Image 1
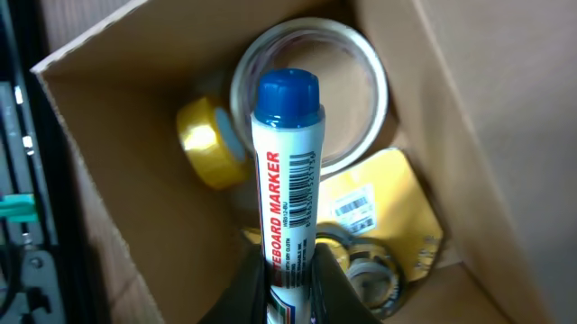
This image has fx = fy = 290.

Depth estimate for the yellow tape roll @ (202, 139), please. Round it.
16 centimetres
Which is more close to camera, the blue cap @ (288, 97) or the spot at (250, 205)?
the blue cap @ (288, 97)
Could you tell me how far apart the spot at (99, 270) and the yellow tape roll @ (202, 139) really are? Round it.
18 centimetres
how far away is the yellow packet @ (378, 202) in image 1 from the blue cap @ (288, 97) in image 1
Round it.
14 centimetres
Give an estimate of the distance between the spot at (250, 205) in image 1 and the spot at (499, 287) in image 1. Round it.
14 centimetres
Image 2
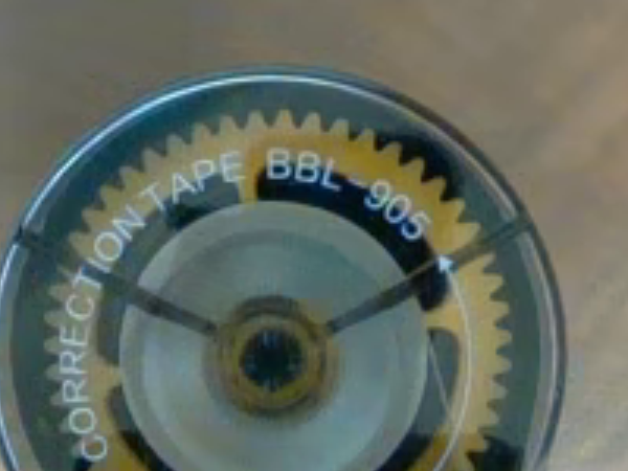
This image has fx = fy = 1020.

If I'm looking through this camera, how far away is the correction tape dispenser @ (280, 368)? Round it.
9 centimetres
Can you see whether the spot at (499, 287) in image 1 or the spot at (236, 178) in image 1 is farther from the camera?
the spot at (236, 178) in image 1
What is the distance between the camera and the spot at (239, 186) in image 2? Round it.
9 centimetres
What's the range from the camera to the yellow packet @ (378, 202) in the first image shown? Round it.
17 centimetres
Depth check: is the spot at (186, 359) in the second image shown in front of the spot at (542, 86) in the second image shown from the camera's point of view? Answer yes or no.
yes
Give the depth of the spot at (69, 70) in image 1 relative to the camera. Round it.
12 centimetres
